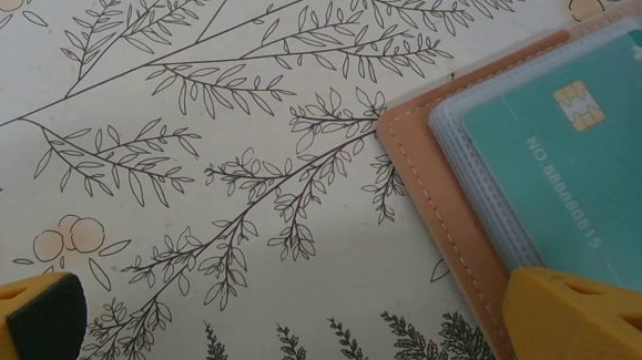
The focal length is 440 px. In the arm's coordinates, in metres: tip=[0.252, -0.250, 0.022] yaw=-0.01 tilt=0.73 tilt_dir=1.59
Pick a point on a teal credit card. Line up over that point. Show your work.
Teal credit card: at (558, 141)
Going straight down, the gripper lands at: (294, 287)
Gap right in the picture ≈ 0.064 m
Gap up in the picture ≈ 0.033 m
Picture right, in the arm's axes = (cos(yaw), sin(yaw)) = (cos(-0.01), sin(-0.01)) = (1.000, -0.010)
Picture up, in the arm's axes = (-sin(yaw), cos(yaw)) = (0.010, 1.000)
Move = gap right × picture right + gap up × picture up = 0.064 × (1.000, -0.010) + 0.033 × (0.010, 1.000) = (0.064, 0.032) m
Target = tip + move = (0.252, -0.250) + (0.064, 0.032) = (0.316, -0.218) m
Distance to move = √(0.064² + 0.032²) = 0.072 m
Already lined up (within 0.02 m)? 0.072 ≥ 0.02, so no
